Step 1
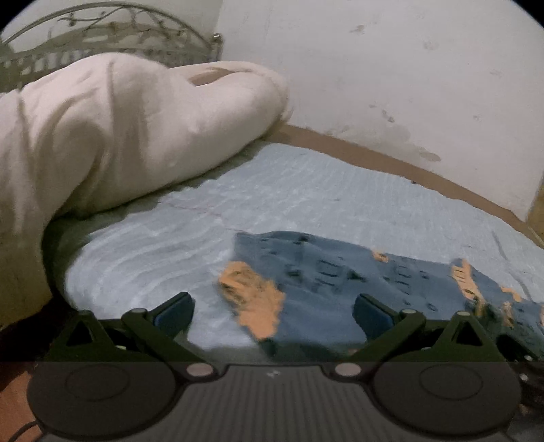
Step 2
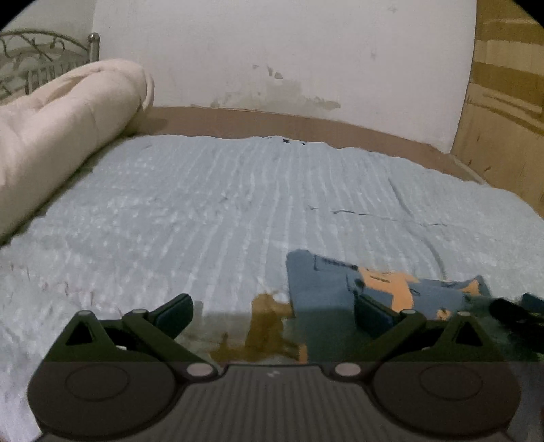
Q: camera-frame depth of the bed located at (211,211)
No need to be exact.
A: 29 centimetres
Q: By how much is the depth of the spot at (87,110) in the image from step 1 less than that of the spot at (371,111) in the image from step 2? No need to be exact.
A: 102 centimetres
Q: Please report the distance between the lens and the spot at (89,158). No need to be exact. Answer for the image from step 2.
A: 41 centimetres
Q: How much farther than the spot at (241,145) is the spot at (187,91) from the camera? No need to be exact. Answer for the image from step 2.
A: 70 centimetres
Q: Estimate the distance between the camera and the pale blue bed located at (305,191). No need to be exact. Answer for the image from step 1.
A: 40 centimetres
